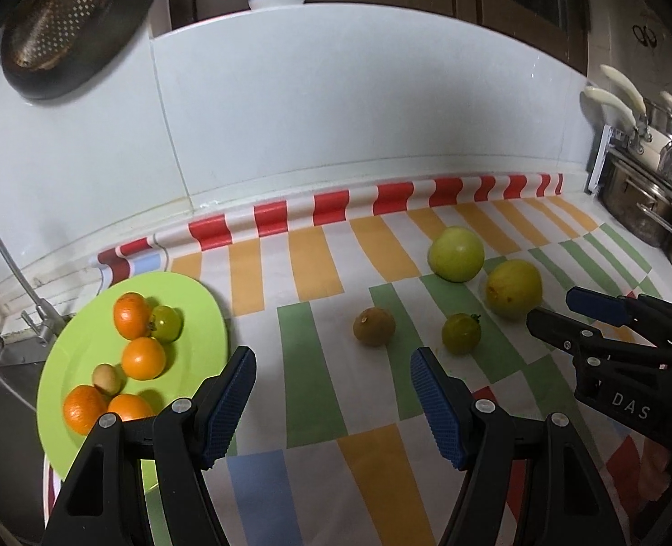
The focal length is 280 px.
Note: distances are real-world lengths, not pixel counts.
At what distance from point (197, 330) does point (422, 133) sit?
0.314 meters

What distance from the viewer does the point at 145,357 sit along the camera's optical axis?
0.516ft

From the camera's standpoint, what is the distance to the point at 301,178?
0.963 feet

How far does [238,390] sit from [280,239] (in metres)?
0.222

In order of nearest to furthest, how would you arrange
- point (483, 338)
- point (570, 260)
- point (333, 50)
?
point (483, 338)
point (333, 50)
point (570, 260)

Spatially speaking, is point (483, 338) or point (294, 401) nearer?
point (294, 401)

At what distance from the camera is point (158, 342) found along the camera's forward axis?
174 millimetres

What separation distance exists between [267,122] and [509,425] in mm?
294

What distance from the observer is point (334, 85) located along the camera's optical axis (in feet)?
0.770

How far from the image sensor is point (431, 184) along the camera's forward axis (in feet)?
1.006

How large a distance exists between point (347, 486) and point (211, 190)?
297mm

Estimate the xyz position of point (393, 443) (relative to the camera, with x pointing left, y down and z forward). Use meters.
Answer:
(-0.034, 0.100, 0.139)

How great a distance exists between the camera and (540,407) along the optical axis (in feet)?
0.452

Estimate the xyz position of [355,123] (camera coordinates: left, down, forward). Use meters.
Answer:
(-0.022, -0.161, 0.268)

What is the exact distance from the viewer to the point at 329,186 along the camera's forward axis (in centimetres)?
29.7

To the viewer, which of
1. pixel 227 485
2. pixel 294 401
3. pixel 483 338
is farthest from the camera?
pixel 483 338

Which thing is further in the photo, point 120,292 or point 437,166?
point 437,166

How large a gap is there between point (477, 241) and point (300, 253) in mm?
169

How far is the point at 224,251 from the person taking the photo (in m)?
0.288

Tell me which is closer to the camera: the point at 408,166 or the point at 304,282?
the point at 304,282

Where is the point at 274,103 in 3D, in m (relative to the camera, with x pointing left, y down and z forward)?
(0.060, -0.168, 0.234)

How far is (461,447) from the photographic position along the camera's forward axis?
0.060m
